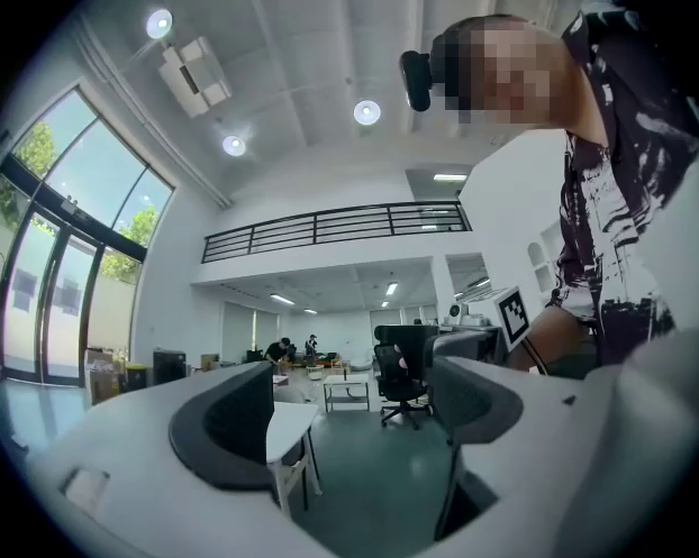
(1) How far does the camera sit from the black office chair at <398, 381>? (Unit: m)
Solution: 2.20m
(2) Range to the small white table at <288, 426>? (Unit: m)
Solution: 0.70m
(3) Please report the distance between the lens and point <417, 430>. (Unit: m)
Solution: 1.59m
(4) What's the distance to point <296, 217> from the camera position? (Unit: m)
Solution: 3.70m
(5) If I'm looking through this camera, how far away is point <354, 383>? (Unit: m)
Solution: 2.51m
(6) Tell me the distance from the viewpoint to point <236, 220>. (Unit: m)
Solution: 4.21m
